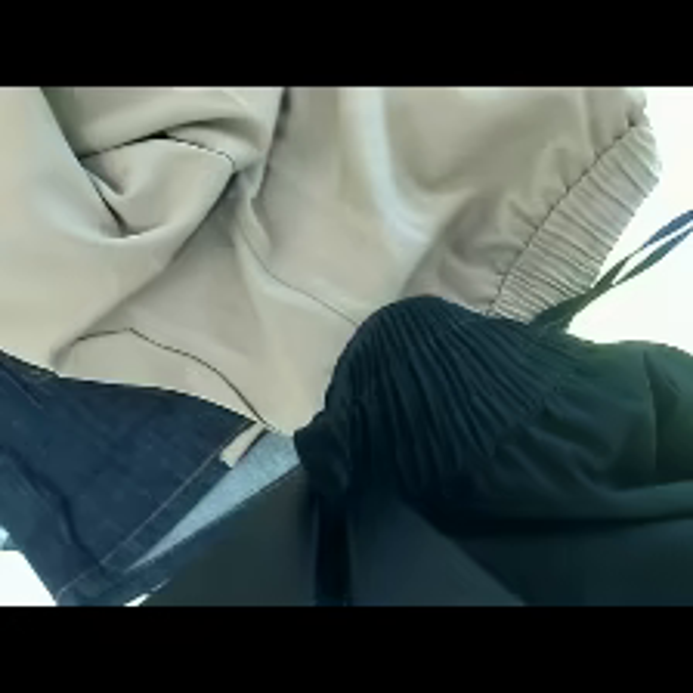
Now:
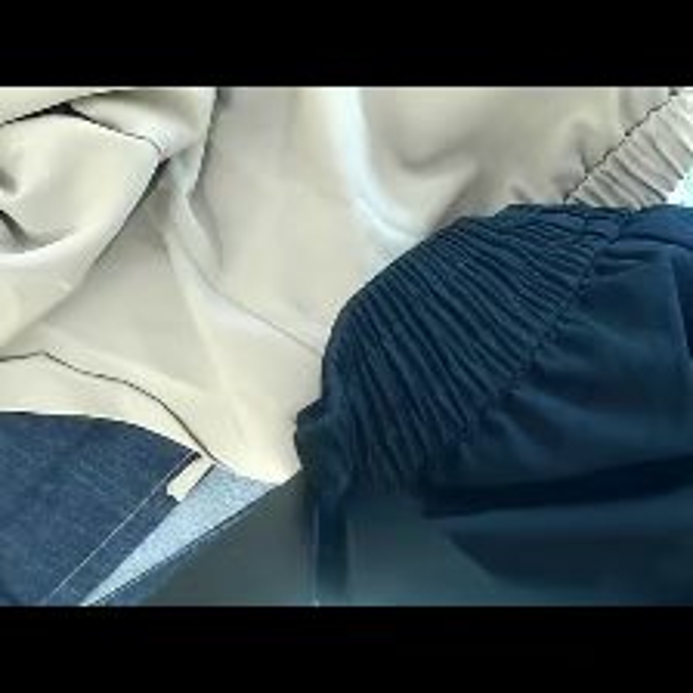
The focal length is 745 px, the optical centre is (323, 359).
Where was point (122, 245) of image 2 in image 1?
[198, 241]
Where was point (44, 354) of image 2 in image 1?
[131, 330]
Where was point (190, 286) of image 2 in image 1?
[250, 273]
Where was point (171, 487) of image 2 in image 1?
[224, 454]
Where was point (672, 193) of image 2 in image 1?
[640, 208]
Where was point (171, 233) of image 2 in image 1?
[237, 230]
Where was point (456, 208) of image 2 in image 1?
[462, 219]
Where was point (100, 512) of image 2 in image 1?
[163, 477]
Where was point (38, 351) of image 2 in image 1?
[127, 327]
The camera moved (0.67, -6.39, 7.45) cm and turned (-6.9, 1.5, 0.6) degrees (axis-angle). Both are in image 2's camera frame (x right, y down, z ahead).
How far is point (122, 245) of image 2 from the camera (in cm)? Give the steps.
In image 1: (198, 241)
Lens distortion: small
With the camera's turn undone = (198, 241) rotated by (6.9, -1.5, -0.6) degrees = (172, 147)
Disparity in y = 147 − 245 = -98 px
Pixels from centre = 147 − 359 = -212 px
Depth = (focal length × move down − pixels from centre × move ahead) / disparity = (745 × (-6.39) − (-212) × 7.45) / (-98) = (-4760.55 − (-1579.4)) / (-98) = -3181.15 / (-98) = 32.5 cm
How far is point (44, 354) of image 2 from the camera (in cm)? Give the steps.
In image 1: (131, 330)
Lens distortion: small
With the camera's turn undone = (131, 330) rotated by (6.9, -1.5, -0.6) degrees = (107, 241)
Disparity in y = 241 − 354 = -113 px
Pixels from centre = 241 − 359 = -118 px
Depth = (focal length × move down − pixels from centre × move ahead) / disparity = (745 × (-6.39) − (-118) × 7.45) / (-113) = (-4760.55 − (-879.1)) / (-113) = -3881.45 / (-113) = 34.3 cm
